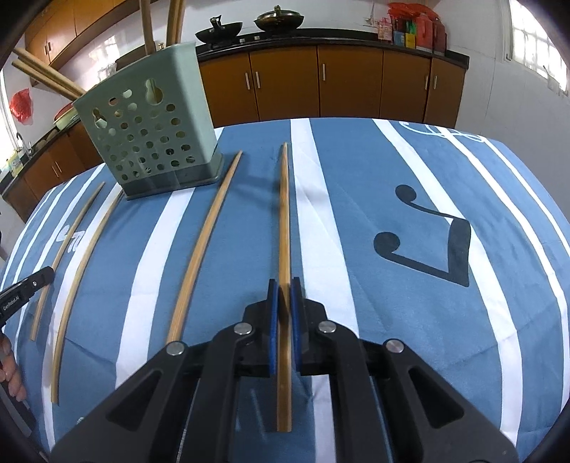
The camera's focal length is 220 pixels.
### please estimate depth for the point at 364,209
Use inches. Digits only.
6.7

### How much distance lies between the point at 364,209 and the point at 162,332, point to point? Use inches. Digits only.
6.9

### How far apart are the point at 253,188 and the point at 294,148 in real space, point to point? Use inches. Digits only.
3.2

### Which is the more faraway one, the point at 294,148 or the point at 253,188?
point at 294,148

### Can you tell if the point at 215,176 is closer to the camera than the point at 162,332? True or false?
false

